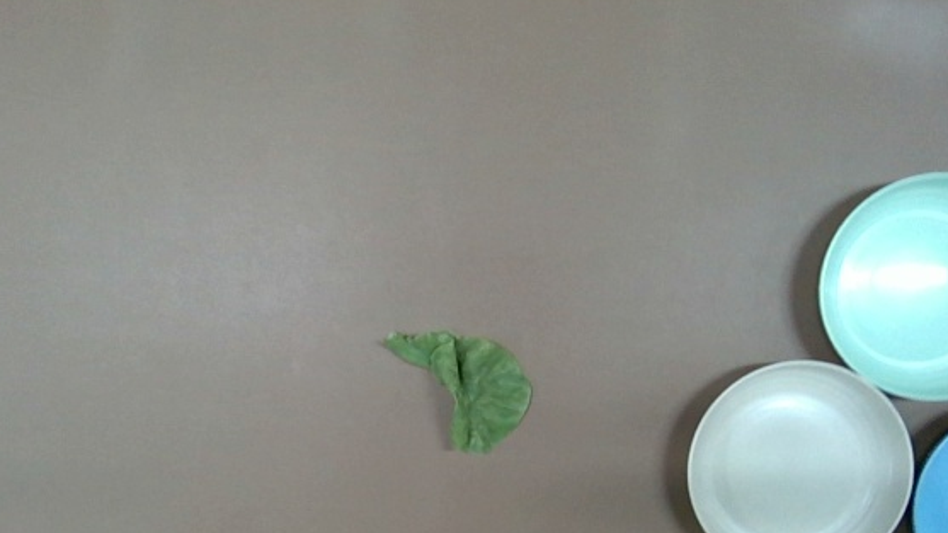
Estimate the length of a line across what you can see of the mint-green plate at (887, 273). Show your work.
Real span ≈ 17.9 cm
Edge pixels: (885, 188), (885, 390)
Span in pixels = 390 - 188 = 202 px
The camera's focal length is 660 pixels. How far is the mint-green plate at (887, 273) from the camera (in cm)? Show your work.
Distance from the camera = focal length × real span / span in pixels = 660 × 17.9 / 202 = 58.5 cm
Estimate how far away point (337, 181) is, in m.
0.63
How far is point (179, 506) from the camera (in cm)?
65.0
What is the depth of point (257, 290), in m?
0.64
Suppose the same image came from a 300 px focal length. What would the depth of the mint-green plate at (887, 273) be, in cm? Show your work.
Distance from the camera = focal length × real span / span in pixels = 300 × 17.9 / 202 = 26.6 cm
